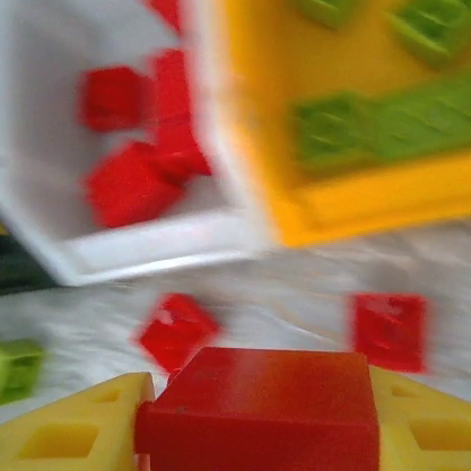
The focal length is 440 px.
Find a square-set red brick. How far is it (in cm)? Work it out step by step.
Location: (251, 424)
Opposite edges: (137, 424), (377, 424)
Apparent span = 377 - 137 = 240 px
Actual span: about 3.8 cm
Depth = focal length * actual span / apparent span = 440 * 3.8 / 240 = 7.0 cm
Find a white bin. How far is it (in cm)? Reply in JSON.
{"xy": [58, 17], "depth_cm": 25.0}
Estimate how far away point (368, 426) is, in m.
0.065
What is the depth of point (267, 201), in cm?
17.8
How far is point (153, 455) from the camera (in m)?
0.067
